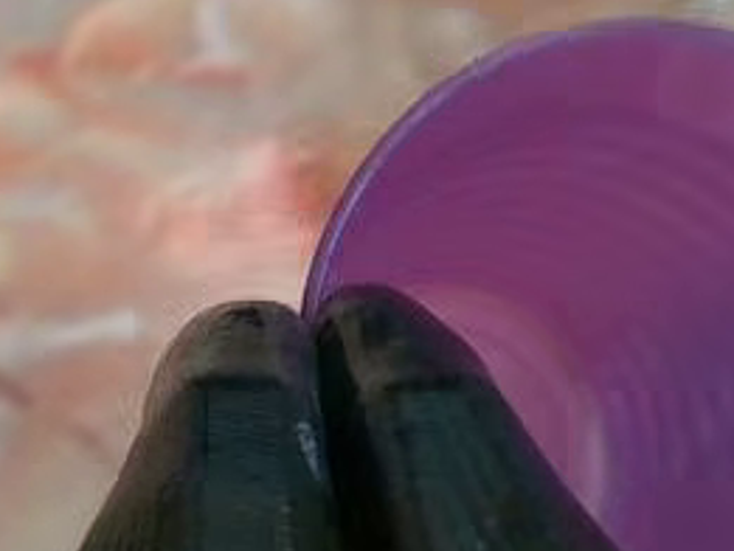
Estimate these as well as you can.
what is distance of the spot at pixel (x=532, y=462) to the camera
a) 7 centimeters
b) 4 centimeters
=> a)
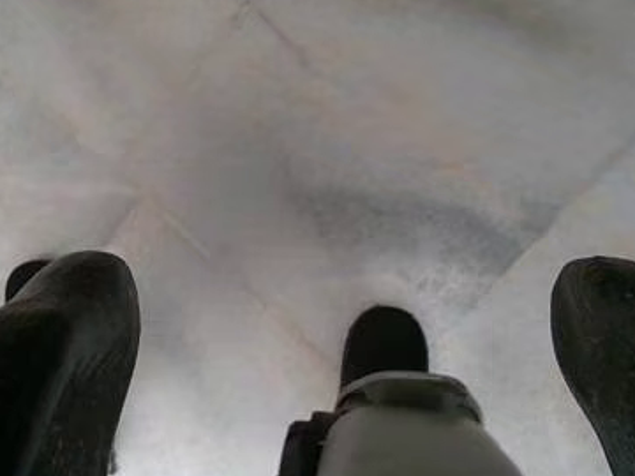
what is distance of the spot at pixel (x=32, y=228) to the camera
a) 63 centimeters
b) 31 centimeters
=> a)
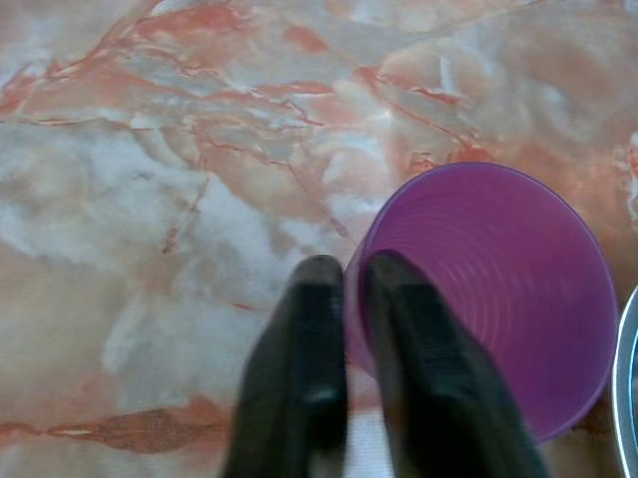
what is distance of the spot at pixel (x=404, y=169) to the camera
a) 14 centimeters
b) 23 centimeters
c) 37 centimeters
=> b)
